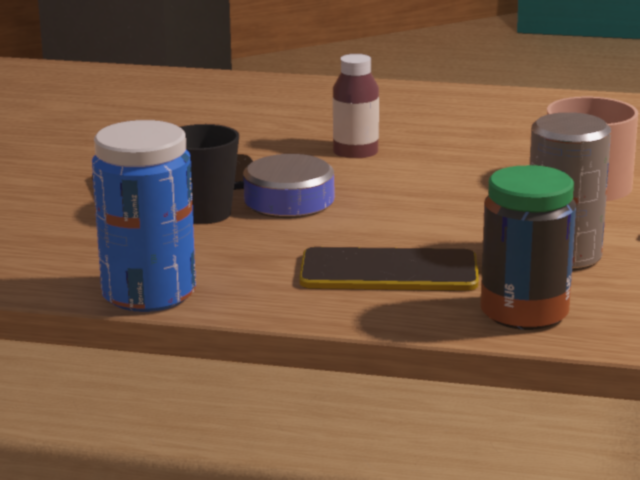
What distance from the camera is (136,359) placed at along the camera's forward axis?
8.353 ft

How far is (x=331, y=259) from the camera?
1.295 meters

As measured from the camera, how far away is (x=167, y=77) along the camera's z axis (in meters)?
1.802

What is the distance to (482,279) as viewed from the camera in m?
1.199

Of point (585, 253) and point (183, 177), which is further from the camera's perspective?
point (585, 253)

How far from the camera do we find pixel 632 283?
4.152 feet

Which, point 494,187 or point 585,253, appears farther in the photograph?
point 585,253

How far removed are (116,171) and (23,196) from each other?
0.309 metres

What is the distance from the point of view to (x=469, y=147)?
1.571 meters

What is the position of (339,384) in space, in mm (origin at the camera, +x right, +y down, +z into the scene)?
(32, 234, 2461)

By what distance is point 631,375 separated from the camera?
1136 millimetres

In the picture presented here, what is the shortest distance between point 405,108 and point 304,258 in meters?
0.437

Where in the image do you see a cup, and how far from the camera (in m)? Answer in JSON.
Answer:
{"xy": [211, 170], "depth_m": 1.362}

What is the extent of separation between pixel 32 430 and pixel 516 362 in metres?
1.338

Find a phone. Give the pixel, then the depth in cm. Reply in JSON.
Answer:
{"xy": [389, 269], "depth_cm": 127.6}

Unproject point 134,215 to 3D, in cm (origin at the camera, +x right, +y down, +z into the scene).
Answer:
(-14.5, -1.9, 118.4)

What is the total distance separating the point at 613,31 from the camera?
14.047ft

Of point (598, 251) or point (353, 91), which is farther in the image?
point (353, 91)

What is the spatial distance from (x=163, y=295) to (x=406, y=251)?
22.4cm
